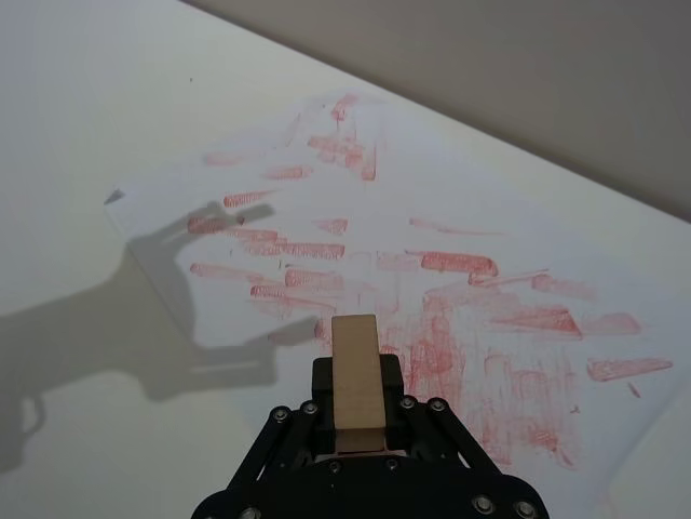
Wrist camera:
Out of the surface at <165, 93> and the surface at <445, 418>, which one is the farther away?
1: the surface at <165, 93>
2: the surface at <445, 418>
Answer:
1: the surface at <165, 93>
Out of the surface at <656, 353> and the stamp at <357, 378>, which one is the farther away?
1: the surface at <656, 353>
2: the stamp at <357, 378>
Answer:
1: the surface at <656, 353>
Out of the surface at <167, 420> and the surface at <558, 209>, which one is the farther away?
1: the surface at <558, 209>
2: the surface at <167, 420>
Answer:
1: the surface at <558, 209>
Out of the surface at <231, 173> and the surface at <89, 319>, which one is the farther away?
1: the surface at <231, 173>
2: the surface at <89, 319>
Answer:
1: the surface at <231, 173>
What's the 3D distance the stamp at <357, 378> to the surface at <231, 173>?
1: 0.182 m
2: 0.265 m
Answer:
1: 0.182 m
